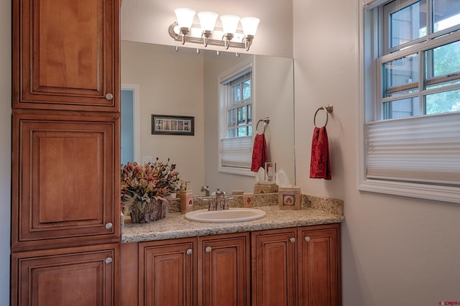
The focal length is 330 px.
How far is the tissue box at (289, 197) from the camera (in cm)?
238.7
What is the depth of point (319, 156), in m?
2.189
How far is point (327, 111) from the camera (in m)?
2.266
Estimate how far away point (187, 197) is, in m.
2.271
